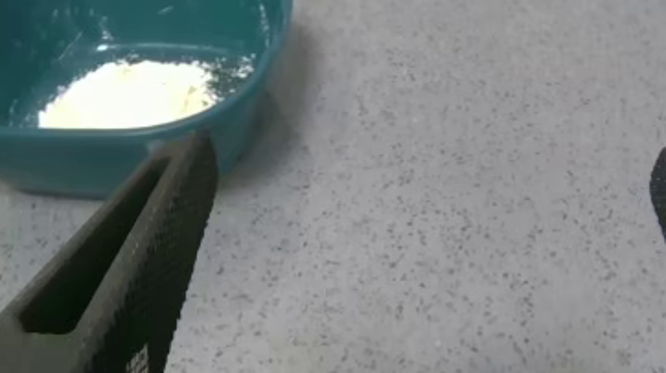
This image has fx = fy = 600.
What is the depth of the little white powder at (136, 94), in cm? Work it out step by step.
Physical size: about 11.1 cm
Opposite edges: (57, 94), (216, 94)
Size in pixels = 216 - 57 = 159 px
Depth = focal length * physical size / size in pixels = 600 * 11.1 / 159 = 41.9 cm
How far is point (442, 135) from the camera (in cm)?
39.2
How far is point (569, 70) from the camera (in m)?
0.44
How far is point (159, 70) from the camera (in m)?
0.43
